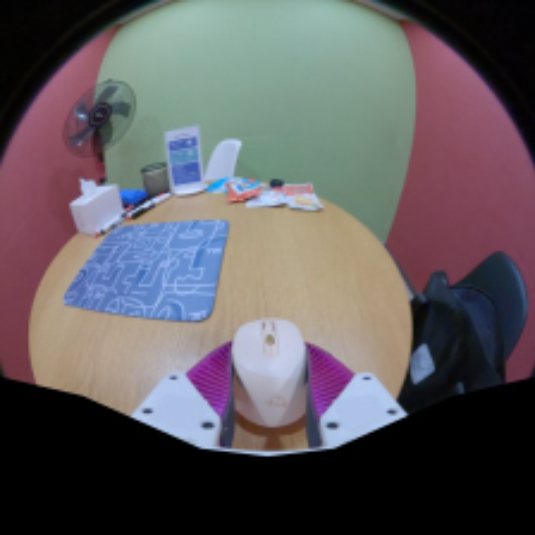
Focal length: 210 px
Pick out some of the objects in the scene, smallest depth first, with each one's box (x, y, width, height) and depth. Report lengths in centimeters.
blue mouse pad: [64, 220, 165, 102]; 29.9 cm
blue object: [122, 189, 26, 19]; 47.3 cm
marker pen: [127, 193, 43, 27]; 48.5 cm
white sign stand: [165, 127, 43, 69]; 49.6 cm
snack packet: [227, 179, 36, 24]; 50.8 cm
dark cylindrical cup: [141, 162, 29, 34]; 51.4 cm
snack packet: [246, 186, 41, 22]; 51.9 cm
snack packet: [282, 184, 40, 26]; 53.3 cm
snack packet: [205, 177, 27, 16]; 58.6 cm
white chair: [203, 139, 38, 43]; 91.3 cm

